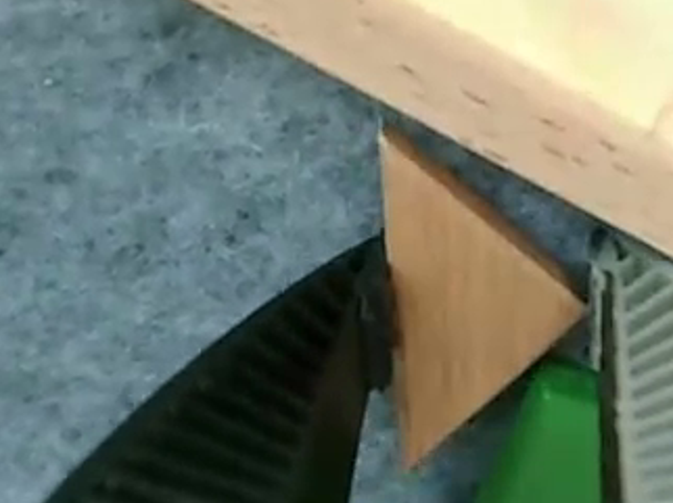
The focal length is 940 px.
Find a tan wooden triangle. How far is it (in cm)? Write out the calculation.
Position in the image: (481, 299)
Endpoints: (395, 297), (568, 288)
Size in pixels = sqrt((568 - 395)**2 + (297 - 288)**2) = 173 px
True size ~ 2.2 cm
Depth = focal length * true size / size in pixels = 940 * 2.2 / 173 = 12.0 cm
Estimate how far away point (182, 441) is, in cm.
9.1
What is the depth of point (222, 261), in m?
0.125
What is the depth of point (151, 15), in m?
0.113
